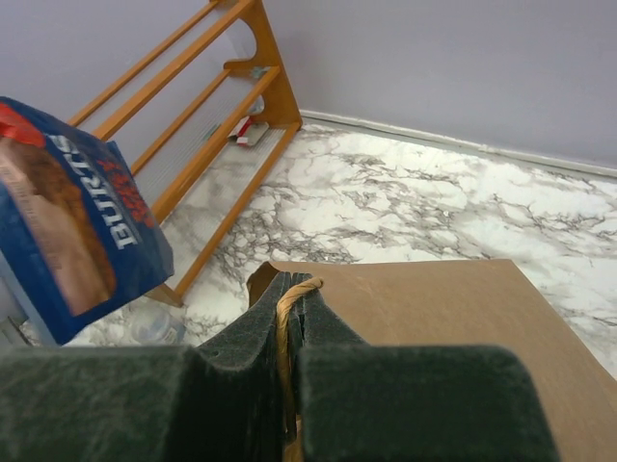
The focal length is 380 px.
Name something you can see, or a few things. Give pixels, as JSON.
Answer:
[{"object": "cord handle", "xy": [284, 328]}]

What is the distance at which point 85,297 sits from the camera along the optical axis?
19.4cm

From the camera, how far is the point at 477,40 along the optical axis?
564 mm

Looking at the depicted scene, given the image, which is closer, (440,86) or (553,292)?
(553,292)

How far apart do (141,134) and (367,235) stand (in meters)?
0.546

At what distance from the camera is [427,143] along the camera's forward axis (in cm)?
72.4

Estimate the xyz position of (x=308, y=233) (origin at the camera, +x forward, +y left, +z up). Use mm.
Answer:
(660, 4, -1)

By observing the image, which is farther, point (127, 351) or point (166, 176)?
point (166, 176)

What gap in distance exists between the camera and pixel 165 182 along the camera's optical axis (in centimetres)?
67.5

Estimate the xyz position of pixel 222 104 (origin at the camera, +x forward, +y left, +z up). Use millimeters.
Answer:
(778, 181, 264)

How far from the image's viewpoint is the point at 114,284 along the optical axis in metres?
0.210

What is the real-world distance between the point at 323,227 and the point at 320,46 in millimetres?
375

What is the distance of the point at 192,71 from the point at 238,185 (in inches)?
11.74

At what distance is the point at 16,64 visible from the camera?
0.621 m

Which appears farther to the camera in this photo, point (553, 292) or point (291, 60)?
point (291, 60)

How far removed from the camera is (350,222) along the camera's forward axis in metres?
0.648

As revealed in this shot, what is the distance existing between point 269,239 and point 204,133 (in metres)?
0.252

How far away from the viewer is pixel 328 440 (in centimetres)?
2.9
